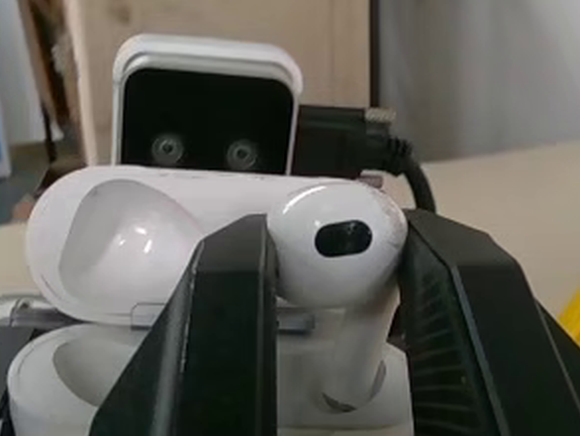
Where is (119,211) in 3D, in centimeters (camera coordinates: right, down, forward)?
(-2.6, -0.1, 12.0)

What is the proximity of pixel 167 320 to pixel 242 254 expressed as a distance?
0.49 inches

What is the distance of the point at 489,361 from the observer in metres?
0.07

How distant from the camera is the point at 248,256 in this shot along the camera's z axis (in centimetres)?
8.0

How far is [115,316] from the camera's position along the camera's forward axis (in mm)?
122

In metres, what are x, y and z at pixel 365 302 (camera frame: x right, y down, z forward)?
(0.009, 0.010, 0.096)

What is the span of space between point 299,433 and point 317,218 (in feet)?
0.10

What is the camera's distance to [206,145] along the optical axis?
199mm

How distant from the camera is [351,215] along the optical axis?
95 millimetres

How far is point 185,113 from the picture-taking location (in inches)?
7.73

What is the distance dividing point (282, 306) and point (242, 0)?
2.999 feet

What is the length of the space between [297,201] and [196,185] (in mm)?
27

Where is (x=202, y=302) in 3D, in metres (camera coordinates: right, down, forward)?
(-0.008, 0.008, 0.072)

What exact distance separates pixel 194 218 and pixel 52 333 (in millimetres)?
33

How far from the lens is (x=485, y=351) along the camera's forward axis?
6.7 centimetres

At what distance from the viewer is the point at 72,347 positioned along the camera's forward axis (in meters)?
0.12

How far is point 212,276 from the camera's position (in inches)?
2.97
